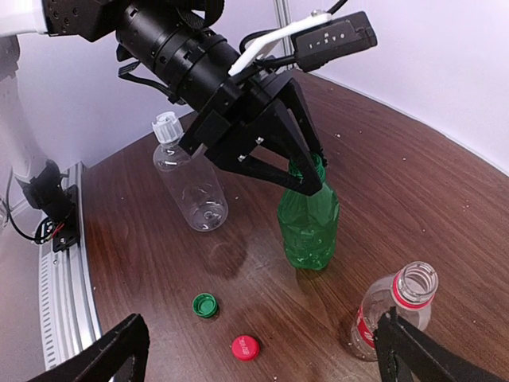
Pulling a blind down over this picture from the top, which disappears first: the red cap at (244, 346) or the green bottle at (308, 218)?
The green bottle
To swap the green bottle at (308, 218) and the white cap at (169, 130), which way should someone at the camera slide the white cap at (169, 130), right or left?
Right
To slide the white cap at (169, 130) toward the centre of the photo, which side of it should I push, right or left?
Left
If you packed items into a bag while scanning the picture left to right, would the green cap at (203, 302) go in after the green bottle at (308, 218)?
No
